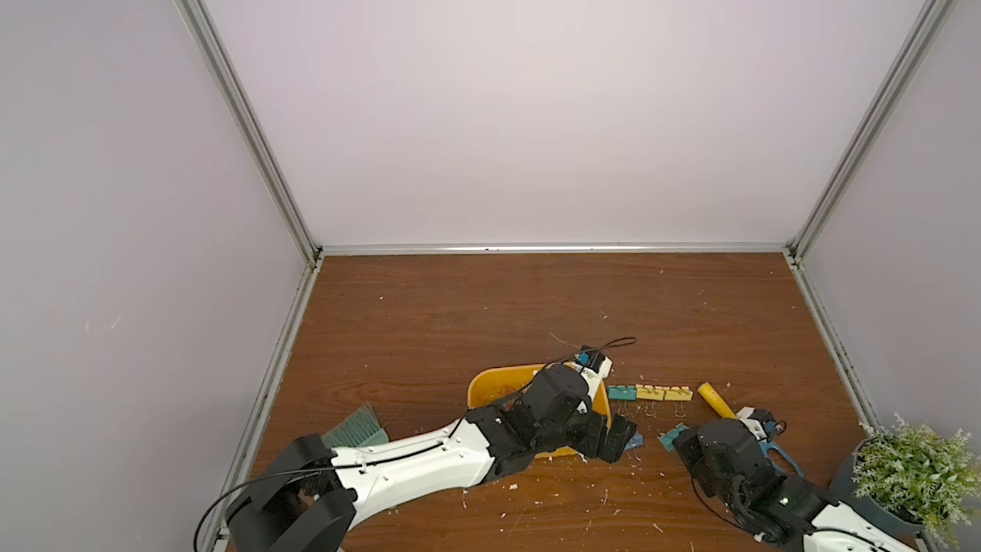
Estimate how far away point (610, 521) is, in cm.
84.5
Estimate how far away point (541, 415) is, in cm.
62.3
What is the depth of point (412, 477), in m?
0.505
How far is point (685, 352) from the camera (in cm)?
106.0
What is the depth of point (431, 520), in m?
0.843
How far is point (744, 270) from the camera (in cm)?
121.5
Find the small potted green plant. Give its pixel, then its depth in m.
(958, 476), 0.684 m
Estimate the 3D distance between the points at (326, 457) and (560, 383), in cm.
28.0
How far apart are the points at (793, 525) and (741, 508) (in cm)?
6.1
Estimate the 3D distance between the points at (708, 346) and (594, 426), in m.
0.451
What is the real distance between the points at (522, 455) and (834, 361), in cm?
78.0
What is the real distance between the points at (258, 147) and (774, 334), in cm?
112.4
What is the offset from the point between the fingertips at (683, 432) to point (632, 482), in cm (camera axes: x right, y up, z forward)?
-7.9, -9.2, 2.7
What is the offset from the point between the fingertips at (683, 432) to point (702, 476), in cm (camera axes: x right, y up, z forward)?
-1.2, -3.0, -12.3
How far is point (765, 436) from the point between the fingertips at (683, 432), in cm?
13.2
